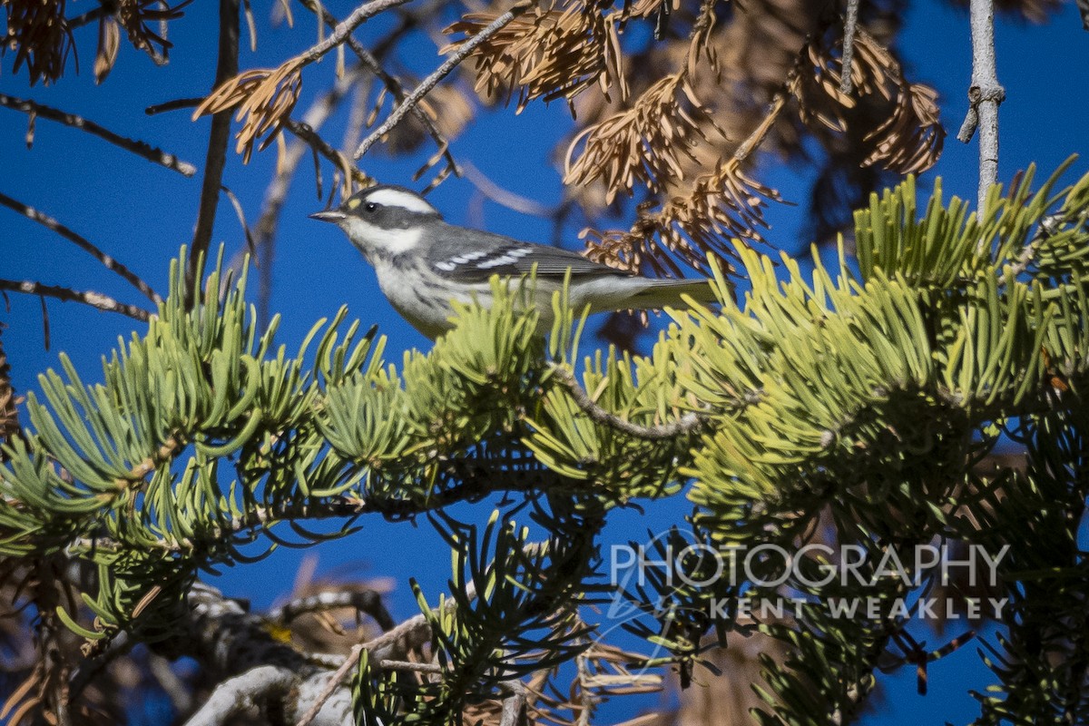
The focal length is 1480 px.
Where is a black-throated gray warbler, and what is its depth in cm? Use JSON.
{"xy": [474, 258], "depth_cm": 44.4}
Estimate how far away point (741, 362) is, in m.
0.253
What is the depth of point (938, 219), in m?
0.241
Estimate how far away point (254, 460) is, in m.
0.269
